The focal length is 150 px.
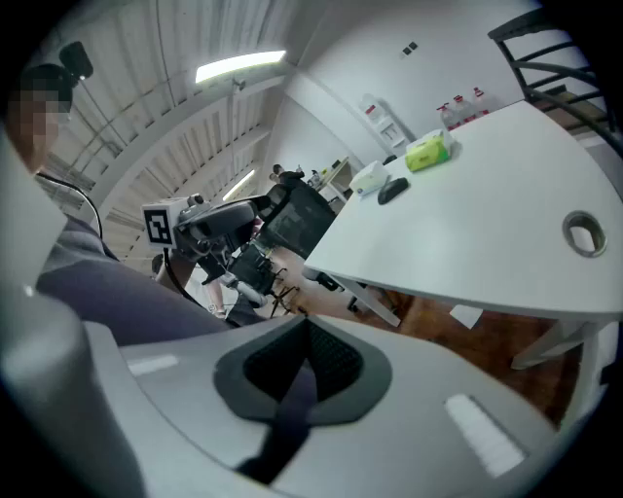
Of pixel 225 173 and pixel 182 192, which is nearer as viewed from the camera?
pixel 182 192

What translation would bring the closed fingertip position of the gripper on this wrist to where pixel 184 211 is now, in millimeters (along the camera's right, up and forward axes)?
(-175, 102, 65)

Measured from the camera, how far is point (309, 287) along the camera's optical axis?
8.172ft

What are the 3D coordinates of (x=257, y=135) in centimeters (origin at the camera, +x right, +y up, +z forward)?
(-151.1, 312.6, 348.2)

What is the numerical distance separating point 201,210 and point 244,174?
5.689m

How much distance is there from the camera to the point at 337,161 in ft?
10.448

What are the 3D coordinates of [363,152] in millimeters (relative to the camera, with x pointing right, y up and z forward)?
(1030, 1826, 2506)

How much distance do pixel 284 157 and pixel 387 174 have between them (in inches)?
173.30

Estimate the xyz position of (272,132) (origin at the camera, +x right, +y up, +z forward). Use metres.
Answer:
(-1.107, 3.240, 3.549)

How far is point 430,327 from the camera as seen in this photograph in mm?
730

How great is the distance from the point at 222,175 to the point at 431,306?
18.211ft

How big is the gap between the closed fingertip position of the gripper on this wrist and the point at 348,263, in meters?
0.295

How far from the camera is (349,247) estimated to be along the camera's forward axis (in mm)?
423

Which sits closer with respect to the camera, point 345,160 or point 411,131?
point 411,131

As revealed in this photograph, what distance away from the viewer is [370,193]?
0.563 meters

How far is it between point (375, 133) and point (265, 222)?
8.258 feet

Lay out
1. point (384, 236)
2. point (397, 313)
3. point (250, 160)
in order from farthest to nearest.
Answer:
point (250, 160)
point (397, 313)
point (384, 236)

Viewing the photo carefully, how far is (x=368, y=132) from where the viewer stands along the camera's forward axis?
2143 mm

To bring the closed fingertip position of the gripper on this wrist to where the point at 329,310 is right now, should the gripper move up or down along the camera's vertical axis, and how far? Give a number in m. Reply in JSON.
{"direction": "down", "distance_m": 0.766}

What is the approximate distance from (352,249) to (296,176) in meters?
2.736

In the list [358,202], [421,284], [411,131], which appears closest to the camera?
[421,284]

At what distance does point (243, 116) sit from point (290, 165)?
6.356ft

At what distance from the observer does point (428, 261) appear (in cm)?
20.0

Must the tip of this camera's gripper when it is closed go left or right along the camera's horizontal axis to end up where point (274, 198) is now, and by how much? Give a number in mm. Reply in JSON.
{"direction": "left", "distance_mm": 294}

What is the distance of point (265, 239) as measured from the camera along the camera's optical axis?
1146 millimetres

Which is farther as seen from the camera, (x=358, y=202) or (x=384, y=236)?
(x=358, y=202)

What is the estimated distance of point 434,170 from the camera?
0.310 metres
